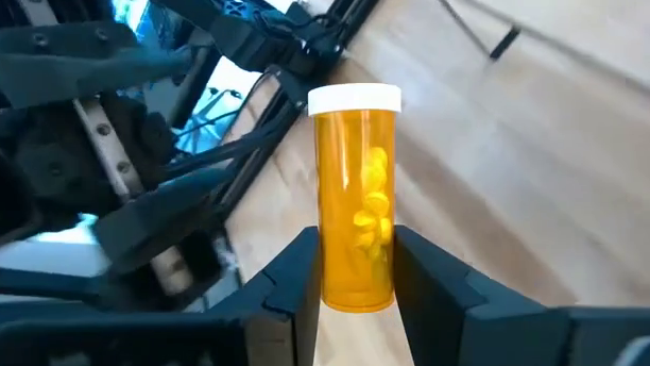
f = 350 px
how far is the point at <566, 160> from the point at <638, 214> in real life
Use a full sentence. The direct distance between the point at <638, 214> and the point at <566, 160> works out to 2.6 inches.
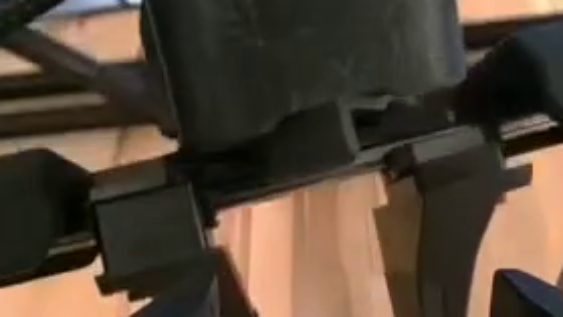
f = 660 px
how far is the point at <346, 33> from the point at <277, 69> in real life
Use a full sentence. The direct distance between the point at <277, 69> and the point at <346, 33> works out to 0.6 inches.
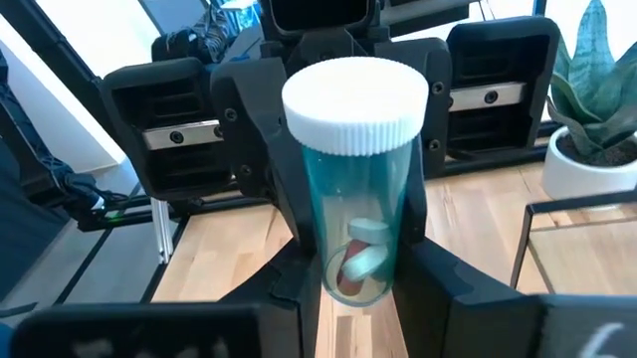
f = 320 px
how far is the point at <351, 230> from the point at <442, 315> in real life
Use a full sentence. The direct distance between the point at <442, 315> and the point at <351, 230> works out to 1.1 inches.
